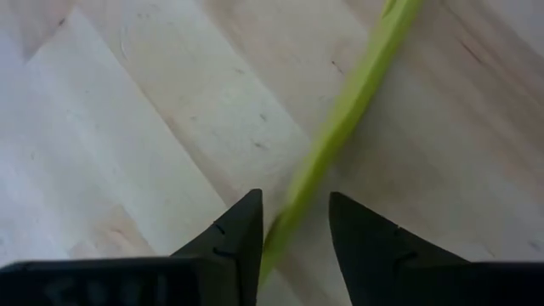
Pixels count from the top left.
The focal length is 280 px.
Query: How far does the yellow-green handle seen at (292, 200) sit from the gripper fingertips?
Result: 0.005 m in a straight line.
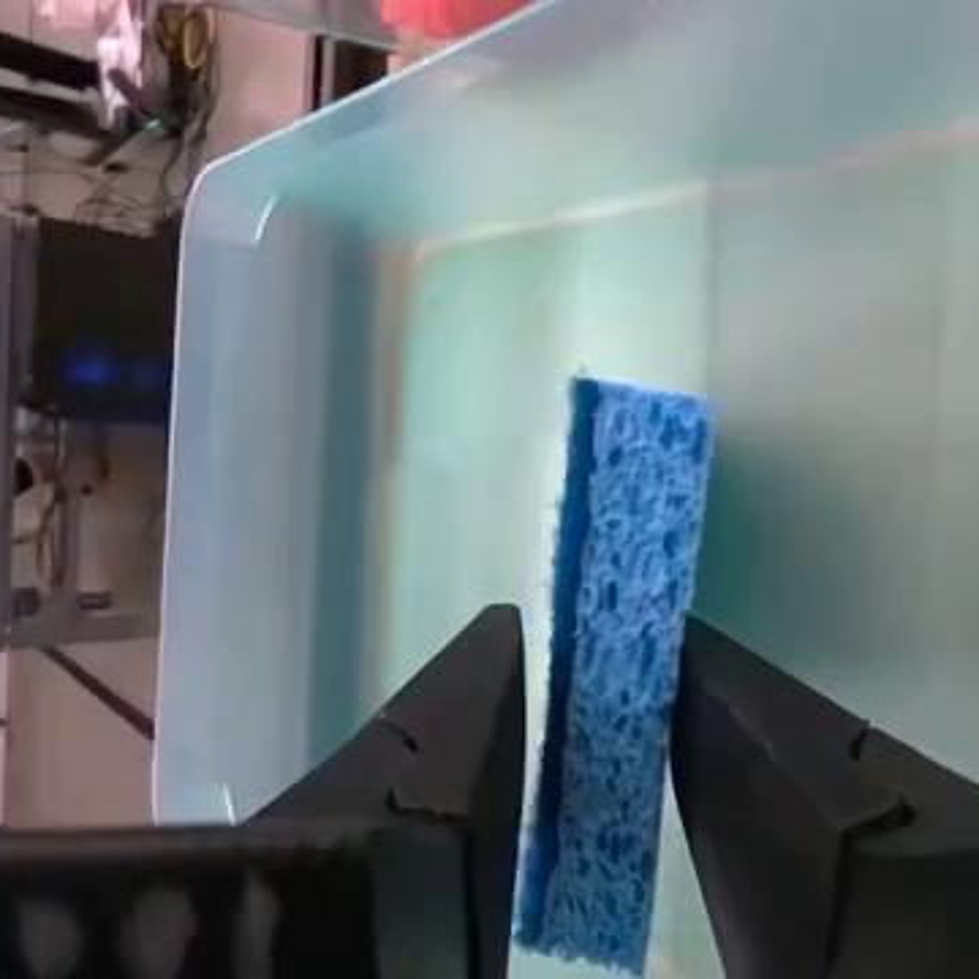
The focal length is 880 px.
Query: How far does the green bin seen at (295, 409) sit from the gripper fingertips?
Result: 0.177 m in a straight line.
